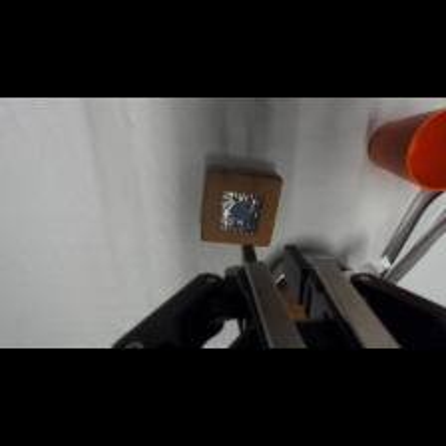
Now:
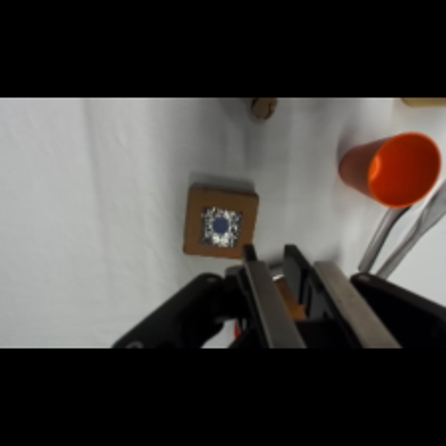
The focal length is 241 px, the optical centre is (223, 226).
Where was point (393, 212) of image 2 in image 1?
[425, 194]
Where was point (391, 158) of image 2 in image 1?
[429, 134]
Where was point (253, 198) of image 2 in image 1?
[276, 180]
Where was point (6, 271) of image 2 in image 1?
[21, 260]
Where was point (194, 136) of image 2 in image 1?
[211, 113]
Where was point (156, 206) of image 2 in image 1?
[171, 190]
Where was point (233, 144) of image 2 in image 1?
[254, 122]
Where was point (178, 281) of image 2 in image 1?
[194, 269]
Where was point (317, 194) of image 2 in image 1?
[343, 175]
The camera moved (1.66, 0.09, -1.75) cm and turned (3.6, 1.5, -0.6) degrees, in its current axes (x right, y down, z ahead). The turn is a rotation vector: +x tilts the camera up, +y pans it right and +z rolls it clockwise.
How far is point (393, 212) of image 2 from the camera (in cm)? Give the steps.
Match in image 1: (425, 194)
Lens distortion: small
With the camera's turn undone = (425, 194) rotated by (-3.6, -1.5, 0.6) degrees = (414, 212)
Disparity in x = 414 - 393 = 21 px
Pixels from centre = 414 - 223 = 191 px
Depth = (focal length * move right - pixels from centre * move ahead) / disparity = (241 * 1.66 - 191 * (-1.75)) / 21 = (400.06 - (-334.25)) / 21 = 734.31 / 21 = 35.0 cm
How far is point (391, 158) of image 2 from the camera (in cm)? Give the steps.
Match in image 1: (429, 134)
Lens distortion: small
With the camera's turn undone = (429, 134) rotated by (-3.6, -1.5, 0.6) degrees = (415, 155)
Disparity in x = 415 - 391 = 24 px
Pixels from centre = 415 - 223 = 192 px
Depth = (focal length * move right - pixels from centre * move ahead) / disparity = (241 * 1.66 - 192 * (-1.75)) / 24 = (400.06 - (-336)) / 24 = 736.06 / 24 = 30.7 cm
